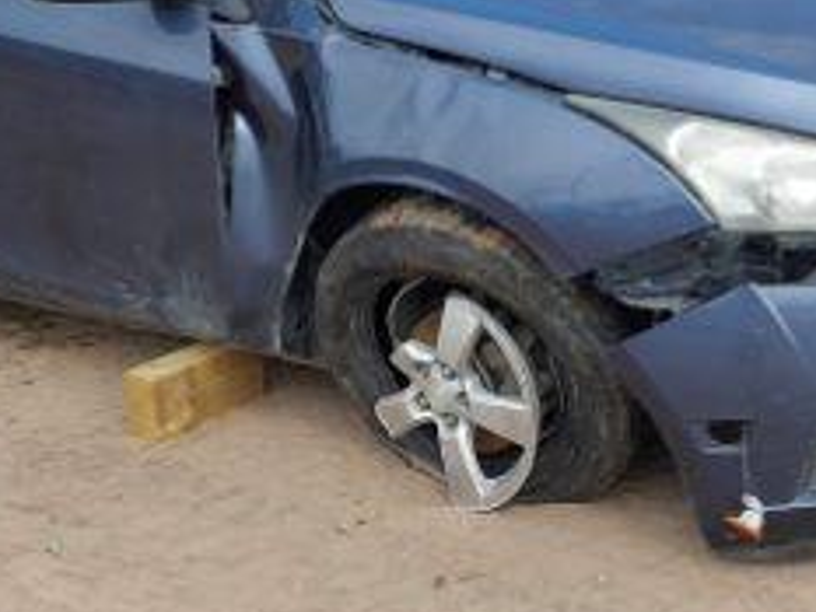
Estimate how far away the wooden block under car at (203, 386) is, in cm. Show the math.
Edge pixels: (125, 415), (262, 360)
Actual span ~ 35.0 cm
Span in pixels = sqrt((262 - 125)**2 + (415 - 360)**2) = 148 px
Focal length ~ 1860 px
Distance from the camera = focal length * actual span / span in pixels = 1860 * 35.0 / 148 = 439.9 cm
